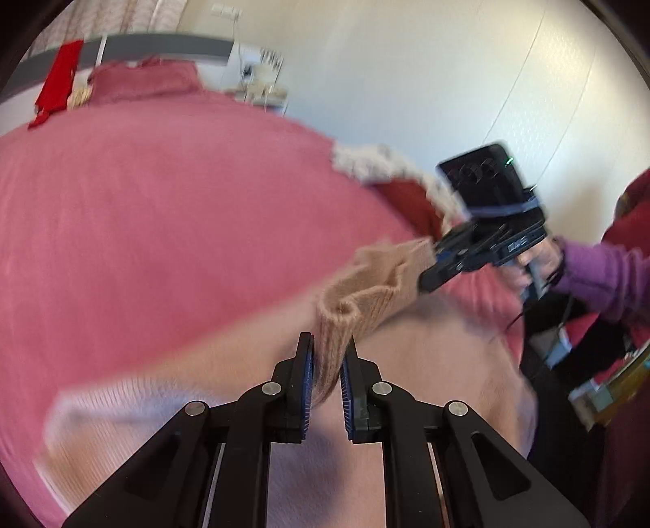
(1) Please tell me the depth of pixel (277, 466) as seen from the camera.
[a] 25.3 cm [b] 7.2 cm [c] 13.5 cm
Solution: c
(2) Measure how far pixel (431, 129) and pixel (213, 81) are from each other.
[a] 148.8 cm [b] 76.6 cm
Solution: a
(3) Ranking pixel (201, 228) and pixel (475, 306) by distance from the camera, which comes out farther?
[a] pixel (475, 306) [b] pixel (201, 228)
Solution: a
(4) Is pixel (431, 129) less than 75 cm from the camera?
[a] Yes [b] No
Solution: b
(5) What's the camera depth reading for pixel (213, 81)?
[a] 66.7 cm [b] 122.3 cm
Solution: b
